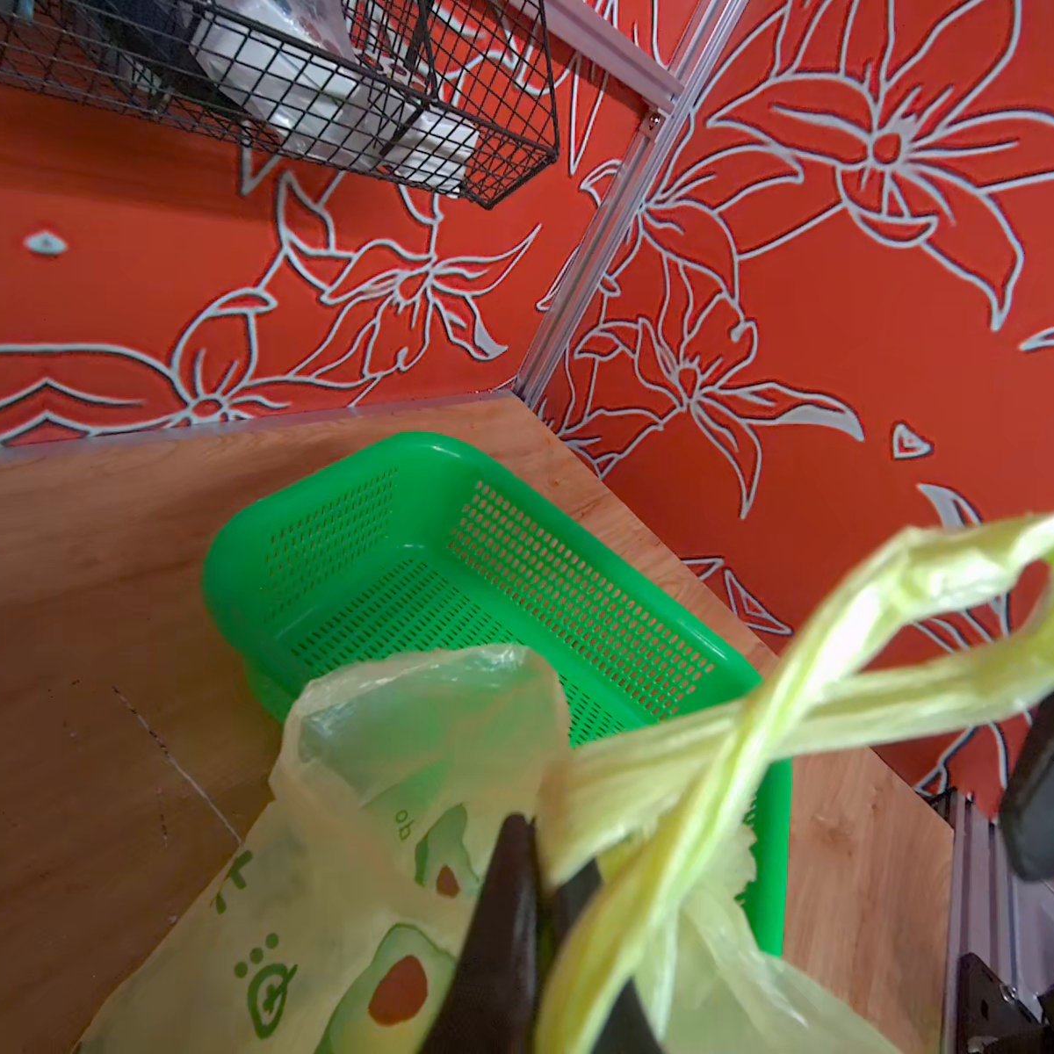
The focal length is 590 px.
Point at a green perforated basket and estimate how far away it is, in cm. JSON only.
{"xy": [408, 551], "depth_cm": 51.2}
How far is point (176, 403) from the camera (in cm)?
49.9
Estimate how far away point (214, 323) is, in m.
0.480
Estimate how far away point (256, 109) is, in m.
0.261
